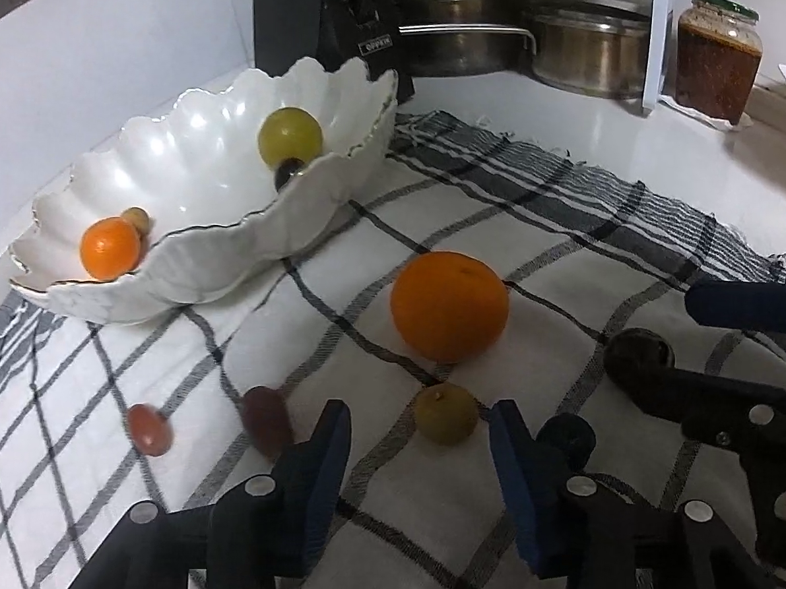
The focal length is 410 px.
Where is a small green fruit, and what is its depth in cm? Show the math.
Location: (445, 412)
Edges: (413, 400), (475, 427)
Size in the image = sqrt((475 - 413)^2 + (427 - 400)^2) = 68 px
Actual size: about 2.3 cm
Distance from the camera = focal length * actual size / size in the image = 410 * 2.3 / 68 = 13.9 cm
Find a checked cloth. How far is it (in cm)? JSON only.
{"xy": [424, 551], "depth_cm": 11.4}
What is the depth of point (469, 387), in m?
0.153
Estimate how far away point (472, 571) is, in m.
0.107
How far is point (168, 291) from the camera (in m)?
0.149
